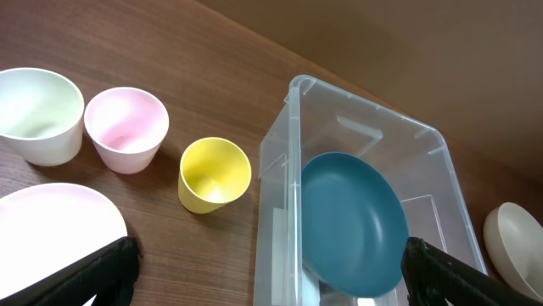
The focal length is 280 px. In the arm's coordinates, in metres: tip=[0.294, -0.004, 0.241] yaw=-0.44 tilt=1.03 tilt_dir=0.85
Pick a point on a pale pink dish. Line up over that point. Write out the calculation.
Pale pink dish: pixel (61, 221)
Spot straight below the gripper: (170, 289)
Gap right in the picture ≈ -0.118 m
Gap up in the picture ≈ 0.056 m
Picture right, in the arm's axes = (cos(yaw), sin(yaw)) = (cos(-0.44), sin(-0.44)) = (0.905, -0.426)
Picture up, in the arm's axes = (-sin(yaw), cos(yaw)) = (0.426, 0.905)
Move = gap right * picture right + gap up * picture up = -0.118 * (0.905, -0.426) + 0.056 * (0.426, 0.905) = (-0.083, 0.101) m
New position = tip + move = (0.294, -0.004) + (-0.083, 0.101) = (0.211, 0.097) m
Length of the move = sqrt((-0.083)^2 + 0.101^2) = 0.131 m
Lined up before the move (within 0.02 m)? 0.131 >= 0.02, so no
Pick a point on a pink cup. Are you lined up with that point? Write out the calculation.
Pink cup: pixel (127, 121)
Spot straight below the gripper: (170, 289)
Gap right in the picture ≈ -0.085 m
Gap up in the picture ≈ 0.174 m
Picture right, in the arm's axes = (cos(yaw), sin(yaw)) = (cos(-0.44), sin(-0.44)) = (0.905, -0.426)
Picture up, in the arm's axes = (-sin(yaw), cos(yaw)) = (0.426, 0.905)
Move = gap right * picture right + gap up * picture up = -0.085 * (0.905, -0.426) + 0.174 * (0.426, 0.905) = (-0.003, 0.194) m
New position = tip + move = (0.294, -0.004) + (-0.003, 0.194) = (0.291, 0.190) m
Length of the move = sqrt((-0.003)^2 + 0.194^2) = 0.194 m
Lined up (within 0.02 m)? 0.194 >= 0.02, so no
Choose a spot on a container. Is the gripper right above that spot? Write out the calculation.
Container: pixel (328, 120)
Spot straight below the gripper: (170, 289)
Gap right in the picture ≈ 0.168 m
Gap up in the picture ≈ 0.223 m
Picture right, in the arm's axes = (cos(yaw), sin(yaw)) = (cos(-0.44), sin(-0.44)) = (0.905, -0.426)
Picture up, in the arm's axes = (-sin(yaw), cos(yaw)) = (0.426, 0.905)
Move = gap right * picture right + gap up * picture up = 0.168 * (0.905, -0.426) + 0.223 * (0.426, 0.905) = (0.247, 0.130) m
New position = tip + move = (0.294, -0.004) + (0.247, 0.130) = (0.541, 0.126) m
Length of the move = sqrt(0.247^2 + 0.130^2) = 0.279 m
Lined up (within 0.02 m)? 0.279 >= 0.02, so no
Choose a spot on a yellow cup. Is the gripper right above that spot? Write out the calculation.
Yellow cup: pixel (215, 166)
Spot straight below the gripper: (170, 289)
Gap right in the picture ≈ 0.026 m
Gap up in the picture ≈ 0.140 m
Picture right, in the arm's axes = (cos(yaw), sin(yaw)) = (cos(-0.44), sin(-0.44)) = (0.905, -0.426)
Picture up, in the arm's axes = (-sin(yaw), cos(yaw)) = (0.426, 0.905)
Move = gap right * picture right + gap up * picture up = 0.026 * (0.905, -0.426) + 0.140 * (0.426, 0.905) = (0.083, 0.116) m
New position = tip + move = (0.294, -0.004) + (0.083, 0.116) = (0.377, 0.112) m
Length of the move = sqrt(0.083^2 + 0.116^2) = 0.143 m
Lined up (within 0.02 m)? 0.143 >= 0.02, so no
